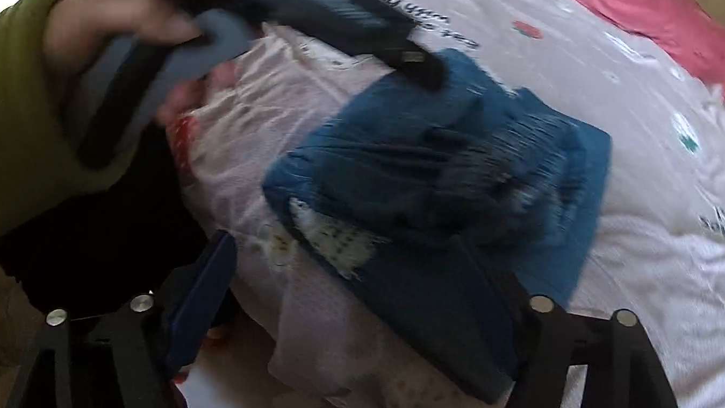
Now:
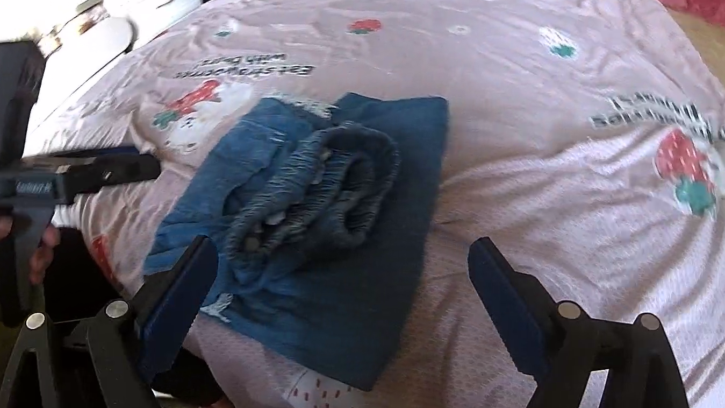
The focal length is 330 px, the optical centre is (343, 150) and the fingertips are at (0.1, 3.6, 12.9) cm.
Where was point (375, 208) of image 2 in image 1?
[572, 216]
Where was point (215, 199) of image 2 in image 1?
[406, 131]
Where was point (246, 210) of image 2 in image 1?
[475, 156]
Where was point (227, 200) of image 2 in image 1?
[422, 140]
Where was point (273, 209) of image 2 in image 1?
[509, 169]
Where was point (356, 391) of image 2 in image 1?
[469, 401]
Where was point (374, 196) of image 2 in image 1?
[570, 203]
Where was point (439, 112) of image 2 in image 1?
[608, 149]
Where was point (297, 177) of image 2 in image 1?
[530, 149]
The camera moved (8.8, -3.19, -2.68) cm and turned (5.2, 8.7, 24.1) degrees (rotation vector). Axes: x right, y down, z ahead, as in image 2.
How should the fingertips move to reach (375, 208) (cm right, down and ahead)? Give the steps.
Match in image 1: (572, 216)
Lens distortion: too large to triangulate
Depth ≈ 20.8 cm
Right of the camera = (x − centre x) × depth ÷ focal length = (375 − 343) × 20.8 ÷ 330 = 2.0 cm
Down from the camera = (y − centre y) × depth ÷ focal length = (208 − 150) × 20.8 ÷ 330 = 3.7 cm
Offset = (right, down, depth) − fingertips = (2.0, 3.7, 20.8) − (0.1, 3.6, 12.9) = (1.9, 0.1, 7.9) cm
Is that point where the fingertips would close? no
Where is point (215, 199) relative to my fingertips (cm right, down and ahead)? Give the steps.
Match in image 1: (406, 131)
Lens distortion: small
Corrected for the turn = (406, 131) rotated by (-5.2, -8.7, -24.1) degrees = (350, 147)
Shift in x = 350 − 215 = 135 px
Pixels from centre = 350 − 343 = 7 px
Depth = (focal length × move right − pixels from centre × move ahead) ÷ shift = (330 × 8.8 − 7 × (-2.68)) ÷ 135 = (2904 − (-18.76)) ÷ 135 = 2922.76 ÷ 135 = 21.7 cm
Right of the camera ≈ -8.9 cm
Down from the camera ≈ 3.4 cm
Offset = (right, down, depth) − fingertips = (-8.9, 3.4, 21.7) − (0.1, 3.6, 12.9) = (-9.0, -0.2, 8.8) cm
Is that point where the fingertips would close? no
